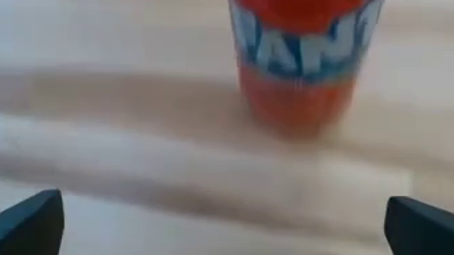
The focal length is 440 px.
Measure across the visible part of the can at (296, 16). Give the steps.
Actual span: about 5.6 cm
Edge pixels: (231, 16), (378, 16)
Span in pixels = 378 - 231 = 147 px
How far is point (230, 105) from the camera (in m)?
0.264
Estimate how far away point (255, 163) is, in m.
0.248
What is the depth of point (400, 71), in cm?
25.4
